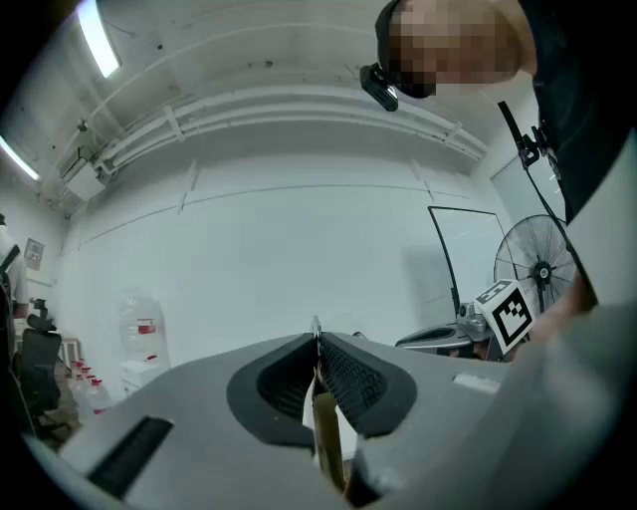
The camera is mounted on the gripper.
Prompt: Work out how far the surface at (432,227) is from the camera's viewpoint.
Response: The depth is 119.4 centimetres.

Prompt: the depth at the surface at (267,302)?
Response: That's 91.7 centimetres.

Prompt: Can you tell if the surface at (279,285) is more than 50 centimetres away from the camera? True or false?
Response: true

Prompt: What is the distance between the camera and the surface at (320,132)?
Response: I'd estimate 151.7 centimetres.

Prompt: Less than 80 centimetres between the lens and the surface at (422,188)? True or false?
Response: false

